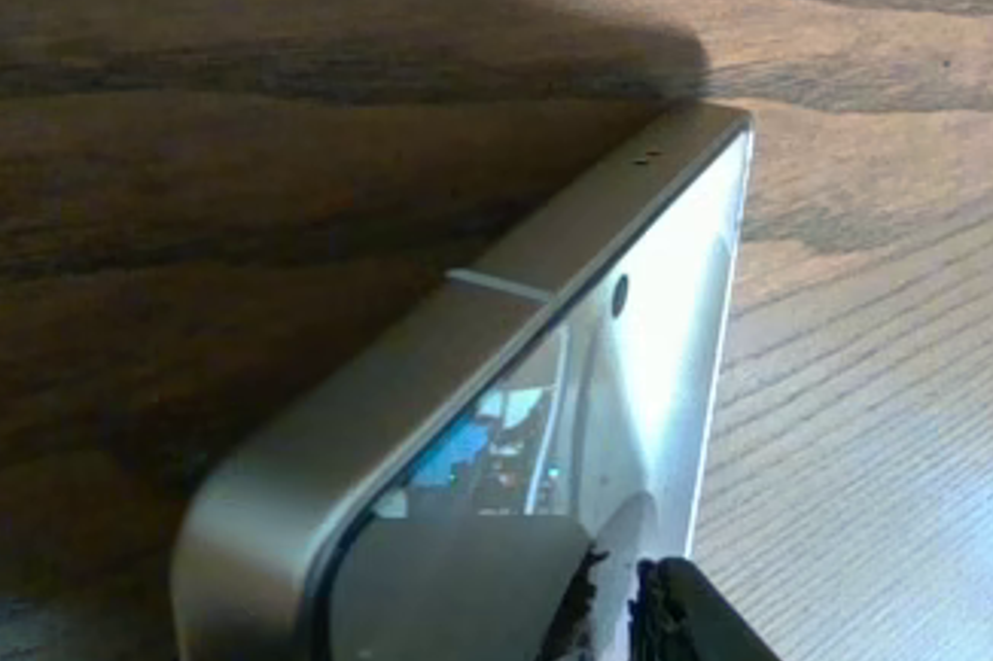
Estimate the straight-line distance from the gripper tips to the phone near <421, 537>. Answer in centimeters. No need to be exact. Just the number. 3
